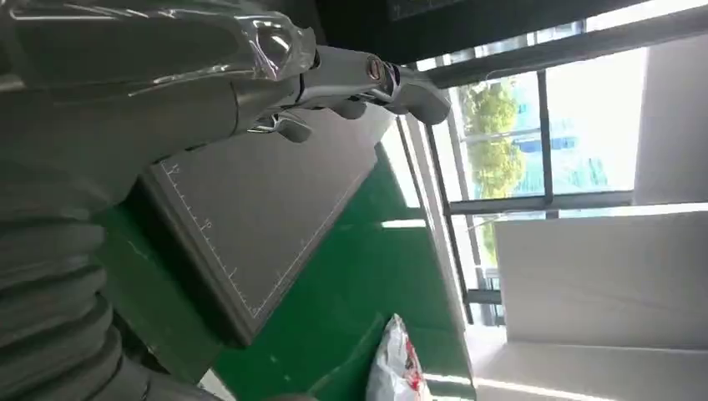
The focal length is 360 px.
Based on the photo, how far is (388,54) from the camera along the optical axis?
44.0 centimetres

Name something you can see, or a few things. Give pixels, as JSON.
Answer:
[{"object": "parcel", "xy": [391, 368]}, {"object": "ruled mat", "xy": [251, 217]}]

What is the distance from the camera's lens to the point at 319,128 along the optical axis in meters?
0.448
